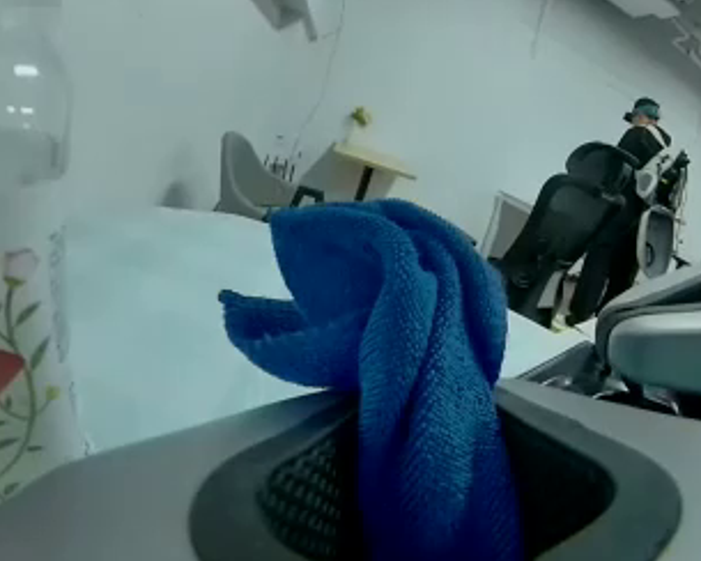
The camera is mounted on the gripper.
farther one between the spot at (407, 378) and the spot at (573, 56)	The spot at (573, 56)
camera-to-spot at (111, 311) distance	0.28m
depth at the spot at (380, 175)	2.70m
